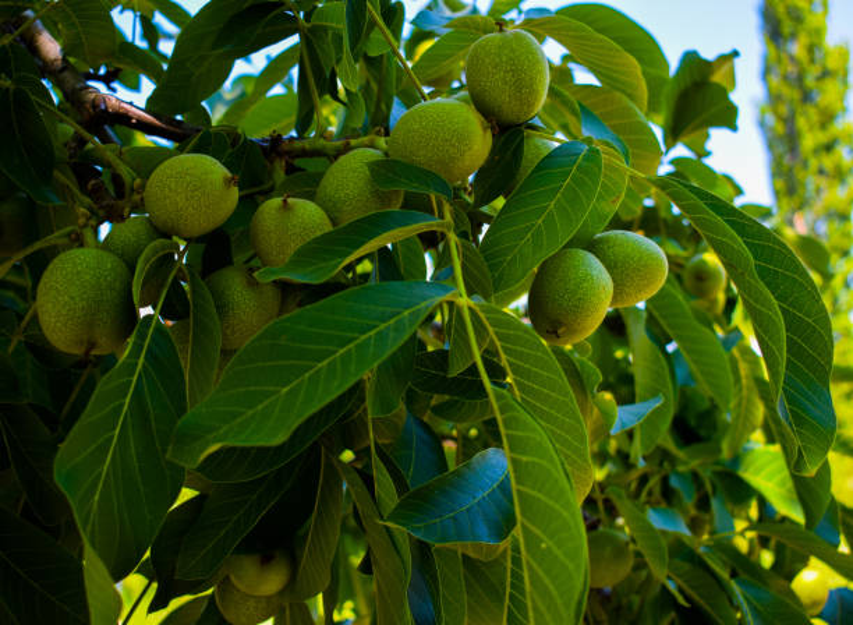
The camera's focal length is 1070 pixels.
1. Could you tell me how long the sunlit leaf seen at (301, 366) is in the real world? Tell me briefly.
Somewhere around 12.0 cm.
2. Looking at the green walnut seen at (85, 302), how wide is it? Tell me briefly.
Looks like 4.4 cm.
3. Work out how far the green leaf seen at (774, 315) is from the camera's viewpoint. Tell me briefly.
Roughly 45.9 cm from the viewpoint.
